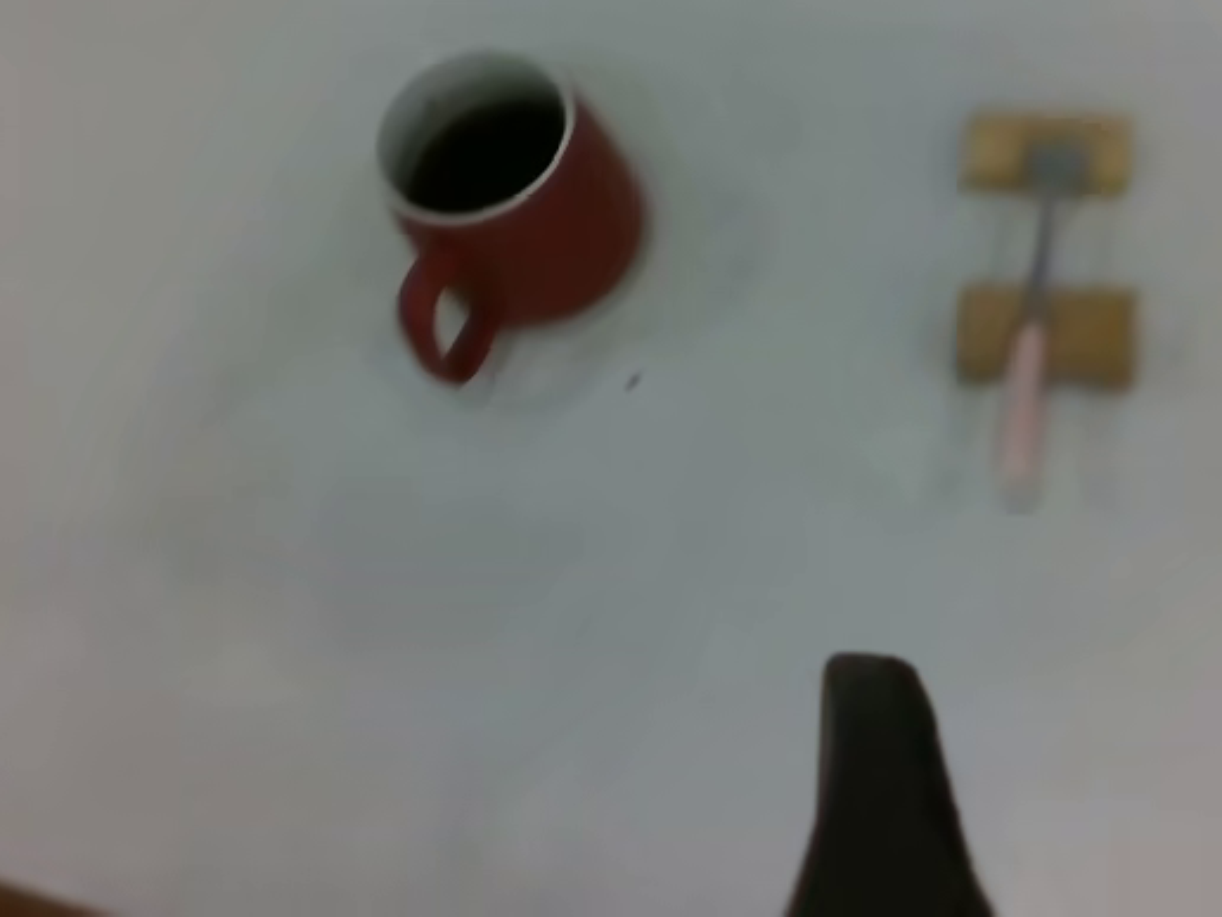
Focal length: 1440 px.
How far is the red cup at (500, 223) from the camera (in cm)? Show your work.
True size ≈ 10.8 cm
Edges: (414, 80), (559, 322)
Apparent size = sqrt((559 - 414)^2 + (322 - 80)^2) = 282 px
Distance = focal length * true size / apparent size = 1440 * 10.8 / 282 = 55.1 cm
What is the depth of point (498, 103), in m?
0.563
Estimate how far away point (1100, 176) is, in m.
0.531
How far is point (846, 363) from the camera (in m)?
0.537
